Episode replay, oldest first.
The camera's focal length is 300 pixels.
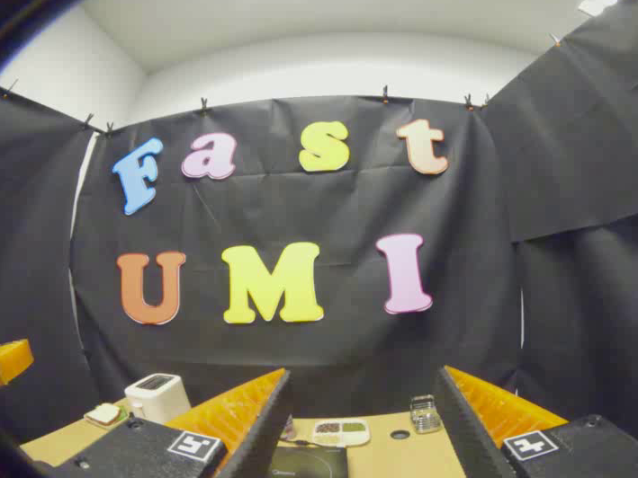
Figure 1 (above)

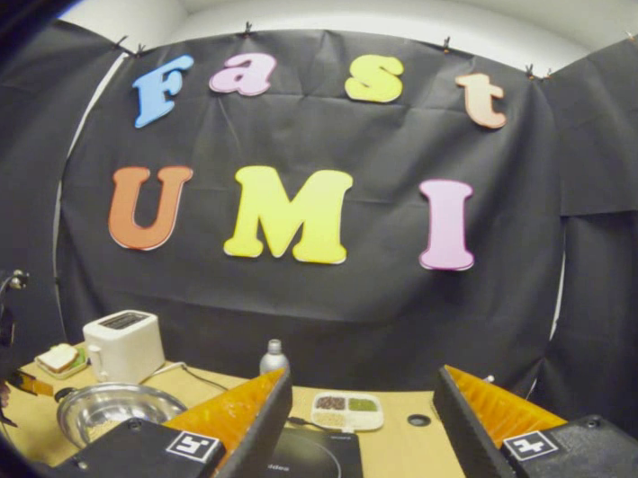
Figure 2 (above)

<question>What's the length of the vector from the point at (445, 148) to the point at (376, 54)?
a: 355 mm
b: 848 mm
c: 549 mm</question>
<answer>c</answer>
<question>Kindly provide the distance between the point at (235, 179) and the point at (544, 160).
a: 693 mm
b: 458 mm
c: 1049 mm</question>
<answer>c</answer>
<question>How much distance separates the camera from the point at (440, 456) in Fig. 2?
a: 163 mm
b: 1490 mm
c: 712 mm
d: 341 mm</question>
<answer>d</answer>
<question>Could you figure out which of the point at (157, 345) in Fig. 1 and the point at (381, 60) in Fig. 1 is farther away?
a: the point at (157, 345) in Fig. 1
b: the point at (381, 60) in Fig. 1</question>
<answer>b</answer>
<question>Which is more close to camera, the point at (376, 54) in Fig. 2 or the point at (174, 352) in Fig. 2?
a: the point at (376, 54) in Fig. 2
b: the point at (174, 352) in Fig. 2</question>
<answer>b</answer>
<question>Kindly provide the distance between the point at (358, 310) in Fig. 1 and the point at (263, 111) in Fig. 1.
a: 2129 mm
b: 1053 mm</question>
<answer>b</answer>
